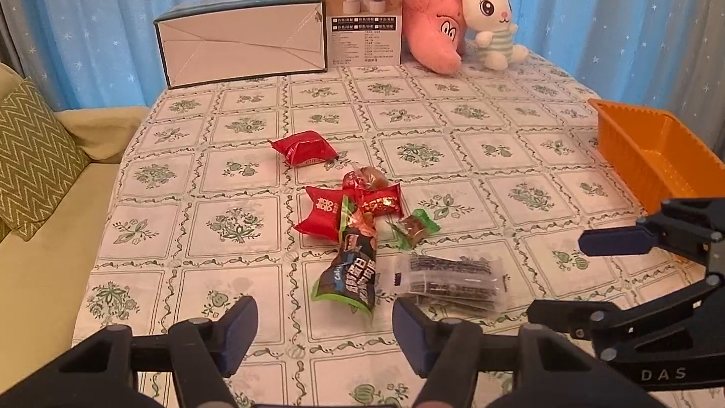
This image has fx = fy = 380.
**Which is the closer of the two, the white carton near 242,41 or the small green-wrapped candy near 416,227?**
Going with the small green-wrapped candy.

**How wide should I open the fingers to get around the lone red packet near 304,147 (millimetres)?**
About 36 millimetres, judging by the image.

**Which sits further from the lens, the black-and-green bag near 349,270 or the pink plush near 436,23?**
The pink plush is farther.

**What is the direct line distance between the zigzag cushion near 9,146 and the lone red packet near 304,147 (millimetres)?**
946 millimetres

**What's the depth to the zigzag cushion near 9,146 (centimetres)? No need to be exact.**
Depth: 76 centimetres.

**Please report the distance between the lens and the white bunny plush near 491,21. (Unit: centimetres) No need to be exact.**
That's 56 centimetres.

